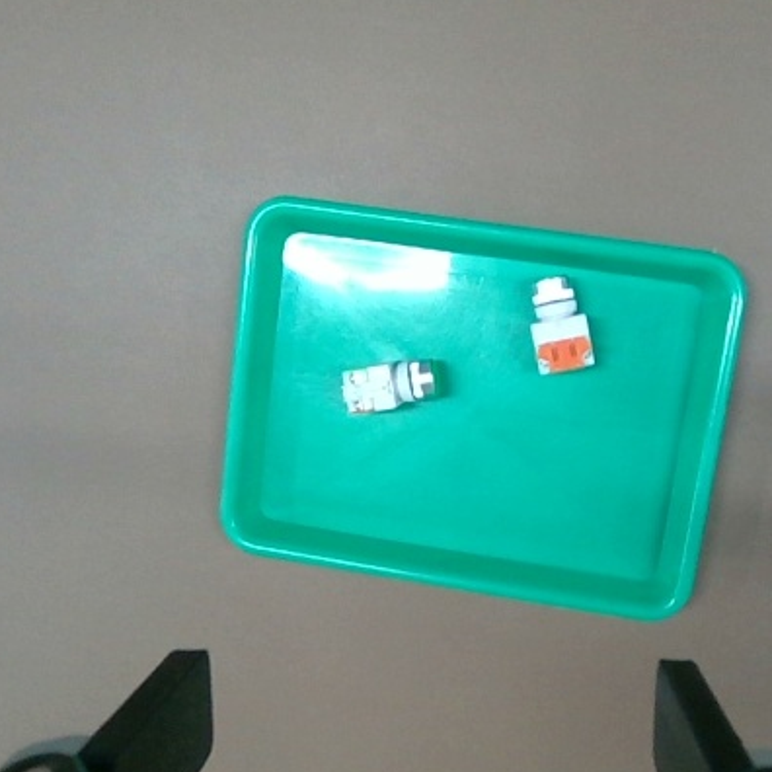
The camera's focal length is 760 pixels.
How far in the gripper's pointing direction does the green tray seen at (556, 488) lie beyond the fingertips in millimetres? 376 mm
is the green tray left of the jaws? nope
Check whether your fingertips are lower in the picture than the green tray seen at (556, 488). yep
